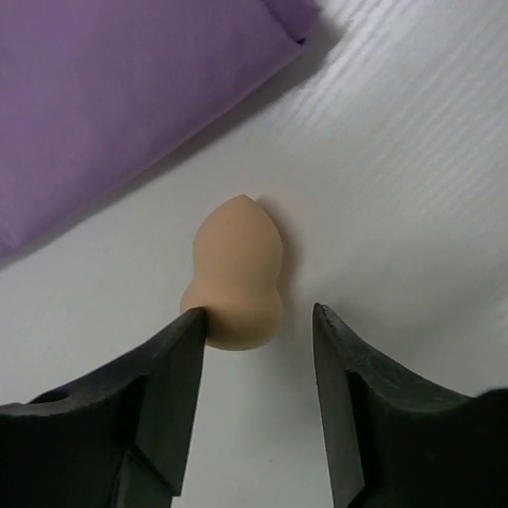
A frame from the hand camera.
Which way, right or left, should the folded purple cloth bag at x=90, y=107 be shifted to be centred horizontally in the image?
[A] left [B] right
B
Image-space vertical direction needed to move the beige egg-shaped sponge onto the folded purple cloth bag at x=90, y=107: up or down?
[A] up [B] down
A
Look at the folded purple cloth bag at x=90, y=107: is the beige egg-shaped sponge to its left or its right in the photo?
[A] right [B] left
A
